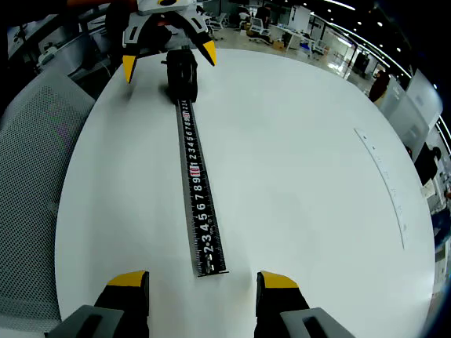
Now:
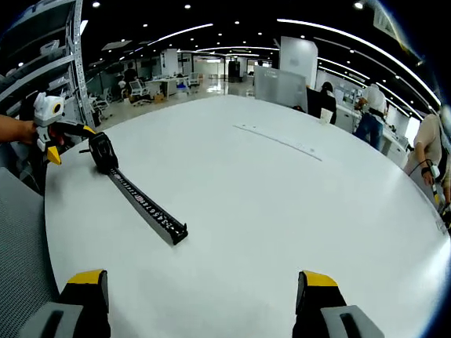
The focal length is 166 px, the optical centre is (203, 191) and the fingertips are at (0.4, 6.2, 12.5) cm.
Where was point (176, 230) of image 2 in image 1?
[211, 254]
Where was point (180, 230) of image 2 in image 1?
[215, 260]
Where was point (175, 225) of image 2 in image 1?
[214, 244]
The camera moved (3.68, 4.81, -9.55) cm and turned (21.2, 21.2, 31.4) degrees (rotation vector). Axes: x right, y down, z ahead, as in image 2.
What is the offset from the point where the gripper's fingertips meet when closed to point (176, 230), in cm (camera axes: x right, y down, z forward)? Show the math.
In image 1: (211, 254)
Lens distortion: small
Corrected for the turn = (211, 254) rotated by (-21.2, -21.2, -31.4) degrees = (206, 339)
Parallax in y = 339 - 230 = 109 px
Pixels from centre = 339 - 191 = 148 px
Depth = (focal length * move down - pixels from centre * move ahead) / parallax = (166 * 4.81 - 148 * (-9.55)) / 109 = (798.46 - (-1413.4)) / 109 = 2211.86 / 109 = 20.3 cm
Right of the camera = (x - centre x) * depth / focal length = (176 - 203) * 20.3 / 166 = -3.3 cm
Down from the camera = (y - centre y) * depth / focal length = (230 - 191) * 20.3 / 166 = 4.8 cm
Offset = (right, down, depth) - fingertips = (-3.3, 4.8, 20.3) - (0.4, 6.2, 12.5) = (-3.7, -1.4, 7.8) cm
Between the fingers? no
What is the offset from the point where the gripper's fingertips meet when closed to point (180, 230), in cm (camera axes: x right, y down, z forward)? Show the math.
In image 1: (215, 260)
Lens distortion: small
Corrected for the turn = (215, 260) rotated by (-21.2, -21.2, -31.4) degrees = (214, 342)
Parallax in y = 342 - 230 = 112 px
Pixels from centre = 342 - 191 = 151 px
Depth = (focal length * move down - pixels from centre * move ahead) / parallax = (166 * 4.81 - 151 * (-9.55)) / 112 = (798.46 - (-1442.05)) / 112 = 2240.51 / 112 = 20.0 cm
Right of the camera: about -2.8 cm
Down from the camera: about 4.9 cm
Offset = (right, down, depth) - fingertips = (-2.8, 4.9, 20.0) - (0.4, 6.2, 12.5) = (-3.2, -1.3, 7.5) cm
Between the fingers? no
